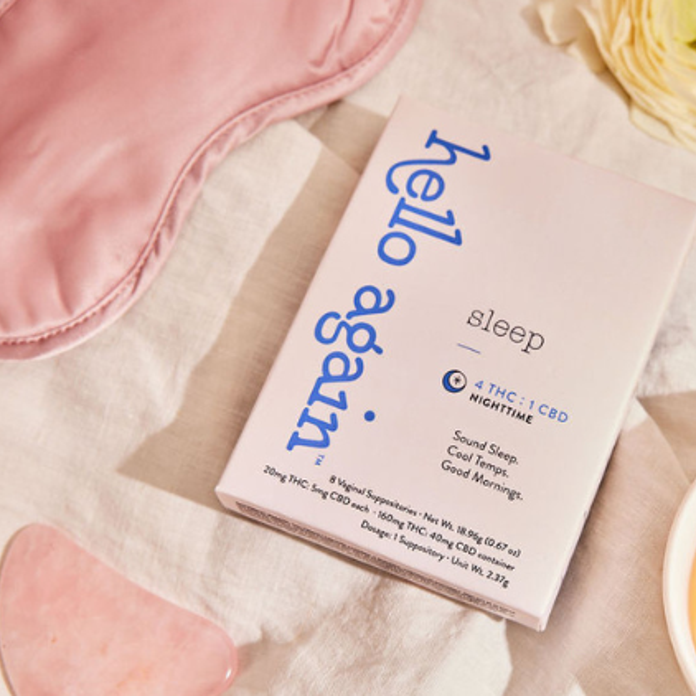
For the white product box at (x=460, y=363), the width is 9 cm.
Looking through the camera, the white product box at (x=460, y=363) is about 40 cm away.
